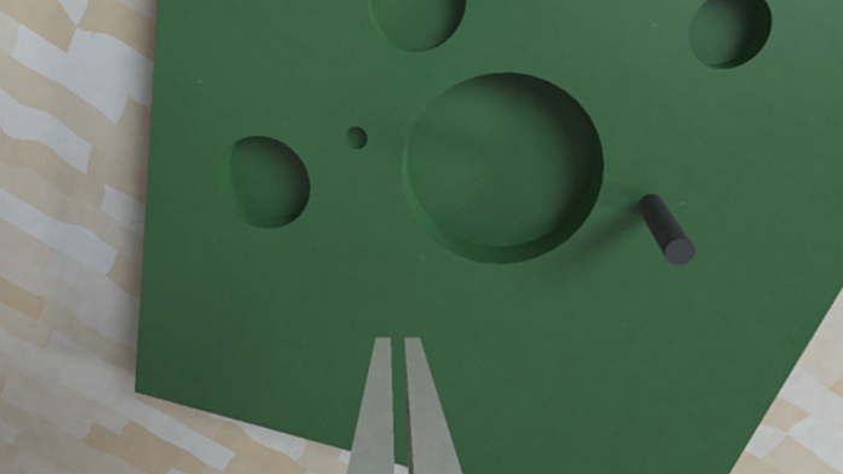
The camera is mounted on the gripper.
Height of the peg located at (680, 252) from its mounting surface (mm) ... 29
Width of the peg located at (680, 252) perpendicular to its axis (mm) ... 6
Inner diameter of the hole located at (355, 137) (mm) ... 6
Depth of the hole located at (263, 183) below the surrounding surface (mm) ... 10
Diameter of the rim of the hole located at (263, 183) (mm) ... 27
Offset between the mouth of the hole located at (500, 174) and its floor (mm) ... 12
